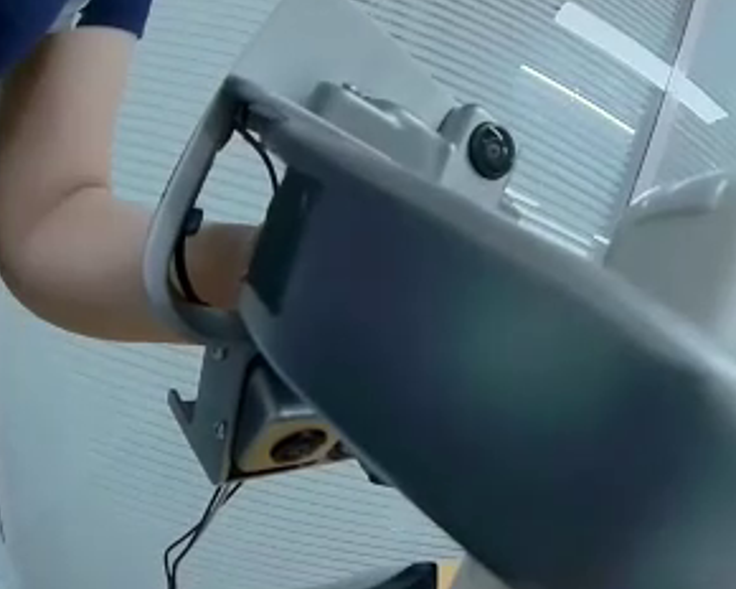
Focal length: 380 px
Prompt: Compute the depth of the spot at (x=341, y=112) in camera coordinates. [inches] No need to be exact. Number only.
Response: 4

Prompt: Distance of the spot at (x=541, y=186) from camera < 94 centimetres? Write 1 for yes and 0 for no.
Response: 1

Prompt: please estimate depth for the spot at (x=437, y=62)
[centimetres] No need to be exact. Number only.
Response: 60

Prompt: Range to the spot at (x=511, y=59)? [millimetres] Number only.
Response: 587

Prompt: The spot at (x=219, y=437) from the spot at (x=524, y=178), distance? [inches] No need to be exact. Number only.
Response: 23

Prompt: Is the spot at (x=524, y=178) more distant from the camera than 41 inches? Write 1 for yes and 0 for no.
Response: 0

